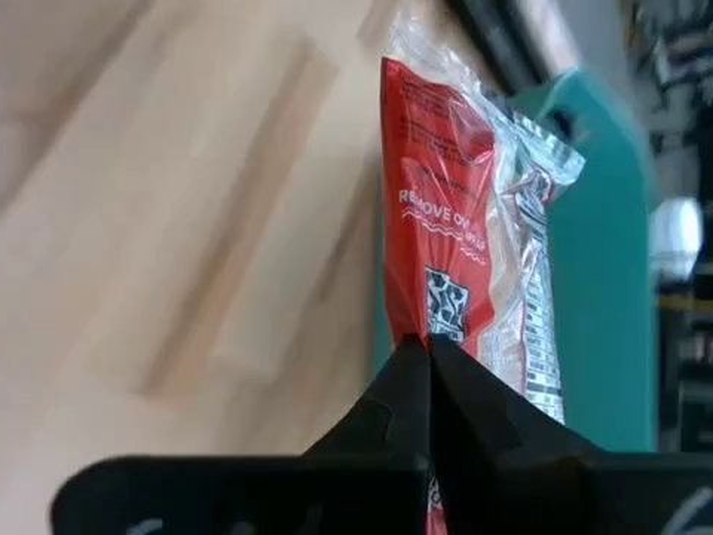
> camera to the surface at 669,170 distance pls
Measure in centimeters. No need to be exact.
It's roughly 377 cm from the lens.
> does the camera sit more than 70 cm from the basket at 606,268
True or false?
false
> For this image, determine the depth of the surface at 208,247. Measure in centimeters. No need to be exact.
Close to 22 cm.
